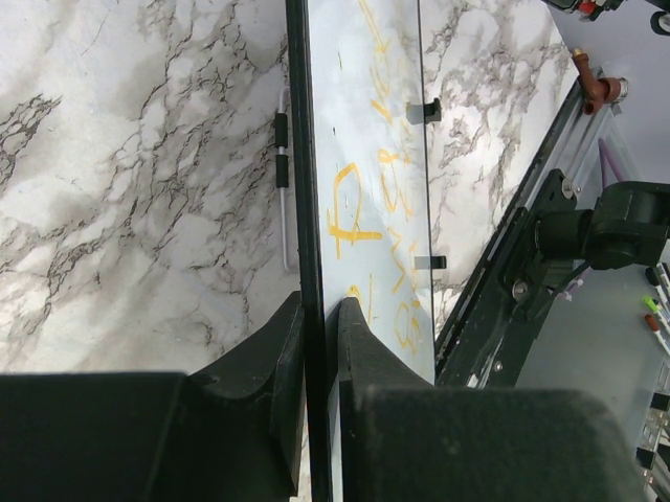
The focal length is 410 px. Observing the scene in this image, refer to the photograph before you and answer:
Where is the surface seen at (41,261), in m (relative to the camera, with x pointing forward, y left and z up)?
(0.248, 0.181, -0.004)

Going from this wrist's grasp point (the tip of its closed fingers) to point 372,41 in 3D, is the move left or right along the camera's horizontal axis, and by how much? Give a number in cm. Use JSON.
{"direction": "right", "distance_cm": 2.4}

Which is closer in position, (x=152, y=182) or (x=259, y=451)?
(x=259, y=451)

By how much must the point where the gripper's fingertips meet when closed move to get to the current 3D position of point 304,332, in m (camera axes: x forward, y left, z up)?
(-0.028, 0.004, -0.004)

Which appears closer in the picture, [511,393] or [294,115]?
[511,393]

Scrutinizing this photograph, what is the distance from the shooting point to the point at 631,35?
57.0cm

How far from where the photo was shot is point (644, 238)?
407 mm

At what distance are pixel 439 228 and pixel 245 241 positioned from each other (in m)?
0.22

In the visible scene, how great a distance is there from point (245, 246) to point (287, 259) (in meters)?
0.04

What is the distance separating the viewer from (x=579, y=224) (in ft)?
1.57

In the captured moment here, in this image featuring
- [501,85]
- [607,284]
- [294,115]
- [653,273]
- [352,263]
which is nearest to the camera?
[294,115]

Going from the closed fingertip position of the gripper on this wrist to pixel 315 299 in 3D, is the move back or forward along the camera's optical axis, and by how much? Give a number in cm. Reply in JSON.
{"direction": "back", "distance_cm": 2.7}

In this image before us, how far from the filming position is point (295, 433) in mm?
108

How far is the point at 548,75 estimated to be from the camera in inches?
22.24

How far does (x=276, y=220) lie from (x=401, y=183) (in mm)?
116

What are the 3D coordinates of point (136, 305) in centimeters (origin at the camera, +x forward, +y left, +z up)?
(27.7, 13.7, -3.4)

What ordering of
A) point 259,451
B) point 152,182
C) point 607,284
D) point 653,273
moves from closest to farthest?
point 259,451 → point 152,182 → point 607,284 → point 653,273

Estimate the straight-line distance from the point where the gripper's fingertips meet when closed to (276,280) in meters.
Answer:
0.19

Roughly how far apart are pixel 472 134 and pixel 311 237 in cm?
41.2

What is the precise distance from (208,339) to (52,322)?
99 mm

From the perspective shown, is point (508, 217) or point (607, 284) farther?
point (607, 284)

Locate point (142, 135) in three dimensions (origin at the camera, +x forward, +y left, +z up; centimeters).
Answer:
(27.9, 13.4, 8.3)

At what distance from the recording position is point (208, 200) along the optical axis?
0.30m

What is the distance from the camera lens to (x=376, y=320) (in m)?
0.19

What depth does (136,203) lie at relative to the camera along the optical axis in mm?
277

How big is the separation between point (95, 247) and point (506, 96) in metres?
0.48

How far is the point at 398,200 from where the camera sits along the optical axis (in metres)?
0.25
